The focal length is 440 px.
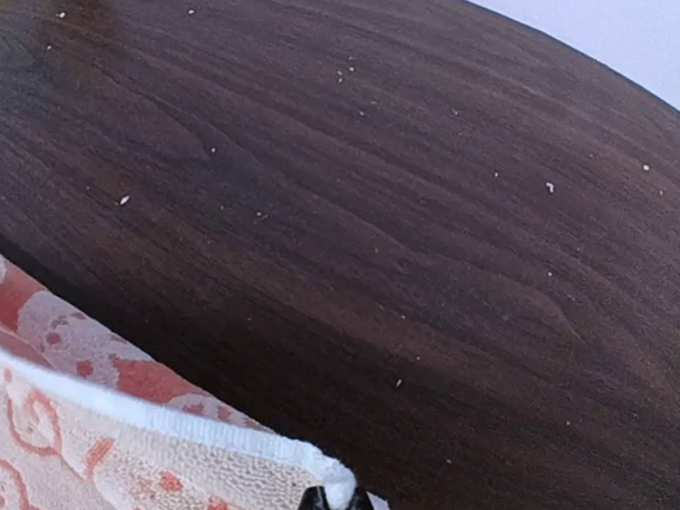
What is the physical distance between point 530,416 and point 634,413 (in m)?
0.057

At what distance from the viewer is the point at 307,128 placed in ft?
0.756

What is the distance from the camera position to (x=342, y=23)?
0.922 feet

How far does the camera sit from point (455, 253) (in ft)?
0.650

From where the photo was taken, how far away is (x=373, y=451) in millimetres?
156

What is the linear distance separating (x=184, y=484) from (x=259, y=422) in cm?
3.9

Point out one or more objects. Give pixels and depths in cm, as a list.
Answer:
- towel [105,409]: 14.2 cm

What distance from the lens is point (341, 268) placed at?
19.2 cm

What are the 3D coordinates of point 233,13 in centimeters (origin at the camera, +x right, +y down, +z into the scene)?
(-7.8, -18.0, 28.7)

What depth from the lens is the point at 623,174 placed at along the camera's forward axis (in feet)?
0.754

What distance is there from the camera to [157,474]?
5.29 inches

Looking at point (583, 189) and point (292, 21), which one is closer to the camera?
point (583, 189)

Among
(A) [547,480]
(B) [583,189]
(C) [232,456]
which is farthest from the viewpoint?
(B) [583,189]

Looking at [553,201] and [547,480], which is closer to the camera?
[547,480]

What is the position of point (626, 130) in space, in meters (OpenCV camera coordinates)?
(0.196, -0.087, 0.249)

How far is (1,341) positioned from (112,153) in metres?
0.118

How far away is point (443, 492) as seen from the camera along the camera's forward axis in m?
0.149

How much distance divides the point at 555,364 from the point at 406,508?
0.089 meters
